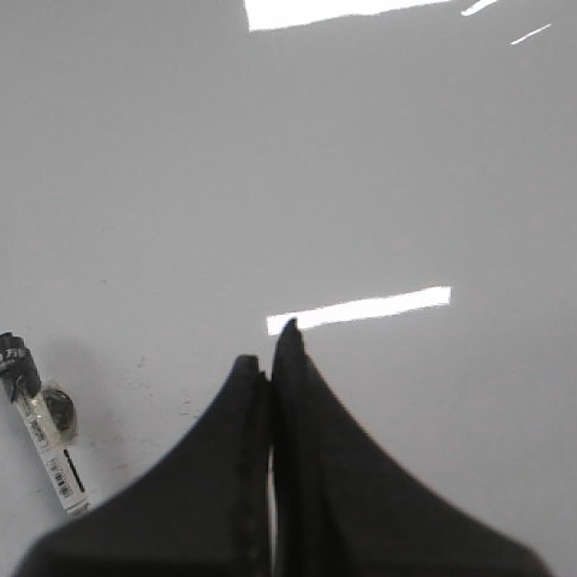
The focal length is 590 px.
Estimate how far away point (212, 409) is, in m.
0.10
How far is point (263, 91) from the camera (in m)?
0.43
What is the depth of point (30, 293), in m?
0.38
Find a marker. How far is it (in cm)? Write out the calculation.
Location: (15, 366)
Endpoints: (6, 333), (85, 491)
Span in pixels = √((85 − 6)² + (491 − 333)²) = 177 px
True span ≈ 10.3 cm
Depth = focal length × true span / span in pixels = 590 × 10.3 / 177 = 34.3 cm
